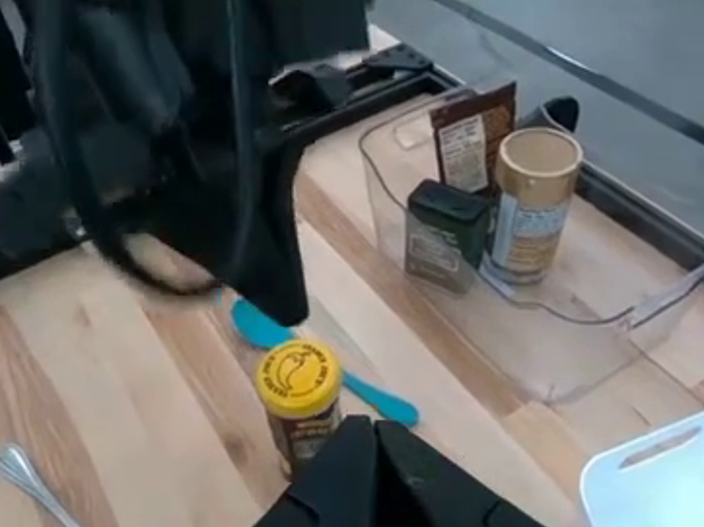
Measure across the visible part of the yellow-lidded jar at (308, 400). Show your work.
Actual span ≈ 4.2 cm
Opposite edges: (270, 415), (339, 390)
Span in the image = √((339 − 270)² + (415 − 390)²) = 73 px
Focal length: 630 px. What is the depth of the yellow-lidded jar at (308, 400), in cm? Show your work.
Distance from the camera = focal length × actual span / span in the image = 630 × 4.2 / 73 = 36.2 cm
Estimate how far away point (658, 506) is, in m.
0.398
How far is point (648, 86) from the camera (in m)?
2.307
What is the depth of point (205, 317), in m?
0.542
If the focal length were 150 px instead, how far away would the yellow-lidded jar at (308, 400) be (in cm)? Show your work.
Distance from the camera = focal length × actual span / span in the image = 150 × 4.2 / 73 = 8.6 cm
